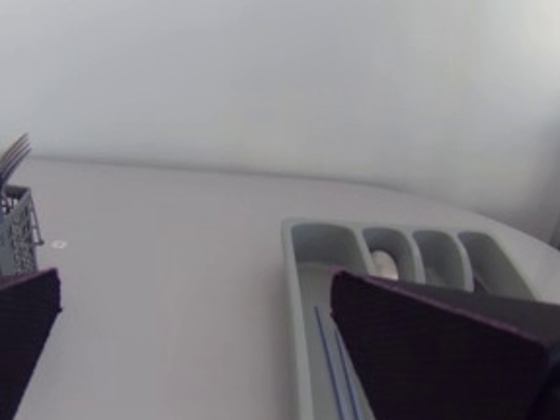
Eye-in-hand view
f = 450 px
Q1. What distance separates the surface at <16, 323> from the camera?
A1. About 2.9 inches.

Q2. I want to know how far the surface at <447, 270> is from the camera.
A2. Roughly 20.1 inches.

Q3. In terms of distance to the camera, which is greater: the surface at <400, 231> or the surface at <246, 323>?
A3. The surface at <400, 231>, by depth.

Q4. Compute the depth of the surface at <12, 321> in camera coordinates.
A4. Maybe 2.8 inches.

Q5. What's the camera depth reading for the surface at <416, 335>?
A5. About 2.9 inches from the camera.

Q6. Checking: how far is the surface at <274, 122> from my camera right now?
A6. Estimated at 29.2 inches.

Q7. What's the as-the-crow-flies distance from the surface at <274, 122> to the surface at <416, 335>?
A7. About 27.1 inches apart.

